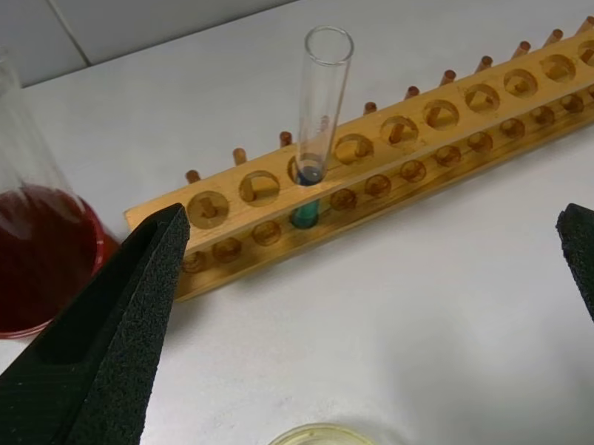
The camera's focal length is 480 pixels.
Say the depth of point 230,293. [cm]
33.5
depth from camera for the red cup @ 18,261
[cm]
28.6
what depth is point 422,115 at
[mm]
283
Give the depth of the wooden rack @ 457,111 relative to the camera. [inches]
11.2
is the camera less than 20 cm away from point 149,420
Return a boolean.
False
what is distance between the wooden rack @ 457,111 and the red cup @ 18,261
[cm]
27.2
